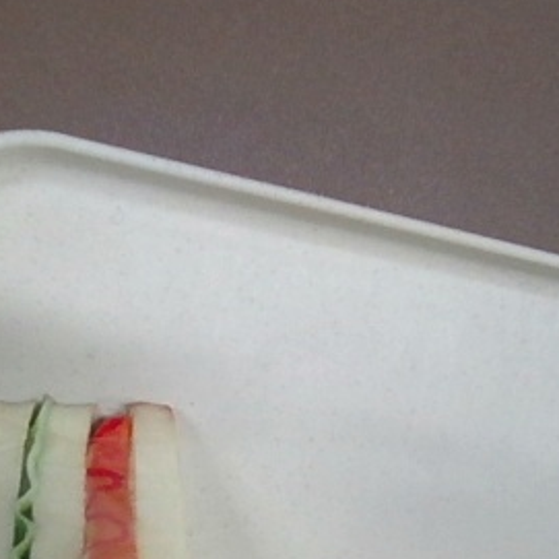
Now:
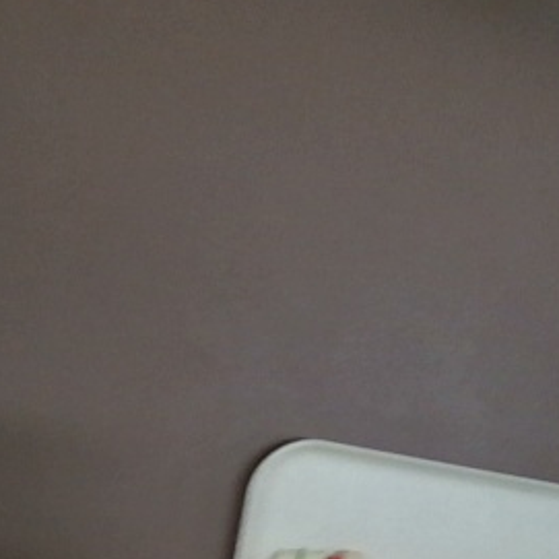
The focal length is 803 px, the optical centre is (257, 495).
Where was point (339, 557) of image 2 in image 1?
[125, 417]
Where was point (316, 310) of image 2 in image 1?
out of view
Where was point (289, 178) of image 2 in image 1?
out of view
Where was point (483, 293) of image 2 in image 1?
out of view
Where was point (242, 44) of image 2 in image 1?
out of view
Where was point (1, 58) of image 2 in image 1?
out of view
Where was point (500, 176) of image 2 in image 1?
out of view
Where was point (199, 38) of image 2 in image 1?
out of view
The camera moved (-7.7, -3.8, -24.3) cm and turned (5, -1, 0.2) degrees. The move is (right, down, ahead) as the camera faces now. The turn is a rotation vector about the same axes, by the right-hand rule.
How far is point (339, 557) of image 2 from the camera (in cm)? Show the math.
Same point in image 1: (125, 417)
Lens distortion: small
With the camera's turn undone = (125, 417) rotated by (-5, 1, -0.2) degrees = (140, 488)
Parallax in x = 140 - 339 = -199 px
Pixels from centre = 140 - 257 = -117 px
Depth = (focal length * move right - pixels from centre * move ahead) / parallax = (803 * (-7.7) - (-117) * (-24.3)) / (-199) = (-6183.1 - 2843.1) / (-199) = -9026.2 / (-199) = 45.4 cm
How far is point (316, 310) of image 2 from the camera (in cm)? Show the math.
Same point in image 1: out of view, so can't triangulate
Depth by eye ~ 43.2 cm
